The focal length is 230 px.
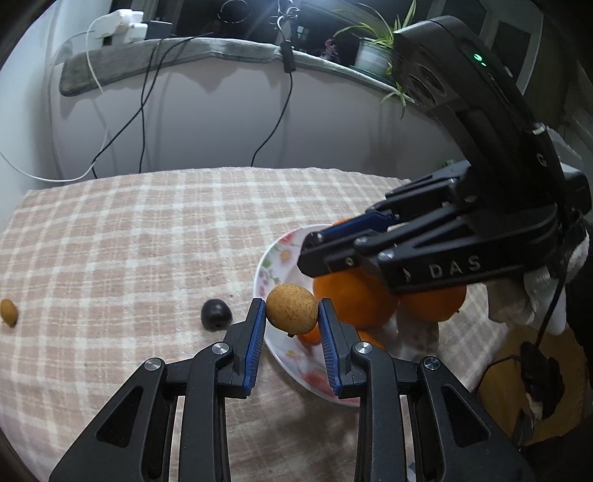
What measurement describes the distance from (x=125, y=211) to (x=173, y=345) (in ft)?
0.547

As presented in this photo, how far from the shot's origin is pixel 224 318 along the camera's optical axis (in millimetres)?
160

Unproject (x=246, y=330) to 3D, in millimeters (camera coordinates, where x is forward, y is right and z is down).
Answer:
(91, -19, 35)

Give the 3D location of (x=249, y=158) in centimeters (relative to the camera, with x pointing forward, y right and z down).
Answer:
(48.4, -9.5, -20.0)

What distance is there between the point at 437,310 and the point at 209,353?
0.562 ft

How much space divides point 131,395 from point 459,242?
4.72 inches

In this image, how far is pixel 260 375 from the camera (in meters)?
0.150

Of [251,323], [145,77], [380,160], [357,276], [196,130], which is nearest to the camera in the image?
[251,323]

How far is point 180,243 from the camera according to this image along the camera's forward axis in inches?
8.21

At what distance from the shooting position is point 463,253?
61 mm

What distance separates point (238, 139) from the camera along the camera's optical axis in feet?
1.438

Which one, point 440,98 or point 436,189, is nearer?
point 440,98

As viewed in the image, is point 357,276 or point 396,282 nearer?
point 396,282

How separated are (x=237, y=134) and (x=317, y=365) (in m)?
0.447

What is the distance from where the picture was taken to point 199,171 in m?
0.296

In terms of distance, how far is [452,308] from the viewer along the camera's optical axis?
15.2 centimetres

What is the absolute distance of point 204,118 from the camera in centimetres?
37.3

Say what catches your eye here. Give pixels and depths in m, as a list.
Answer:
- tan fruit (292, 308): 0.111 m
